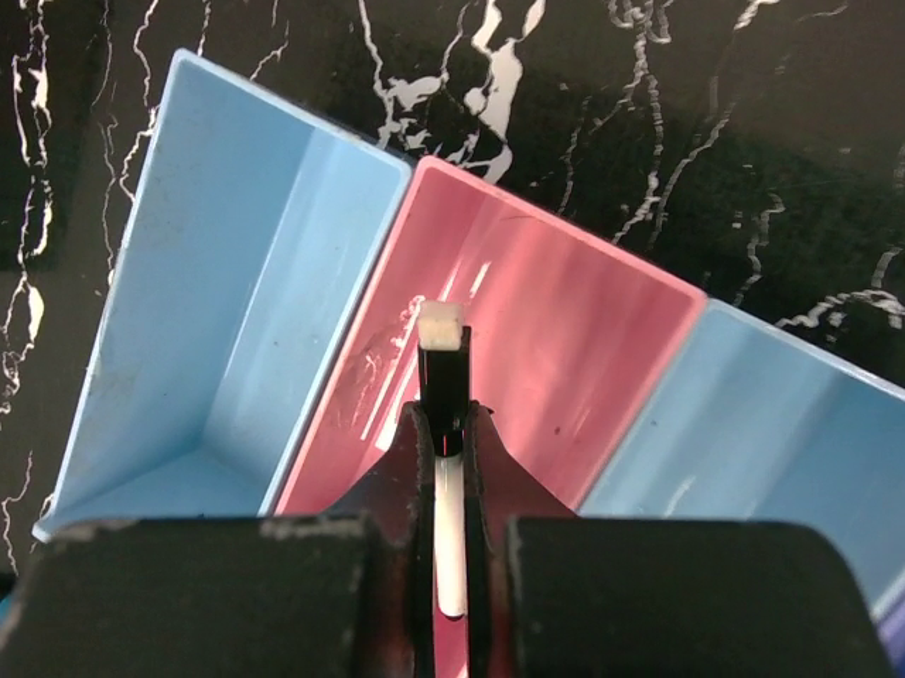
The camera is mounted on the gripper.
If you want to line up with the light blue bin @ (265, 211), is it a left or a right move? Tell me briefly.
Left, judging by the image.
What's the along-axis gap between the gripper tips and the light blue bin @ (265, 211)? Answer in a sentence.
The light blue bin @ (265, 211) is 9.4 centimeters ahead.
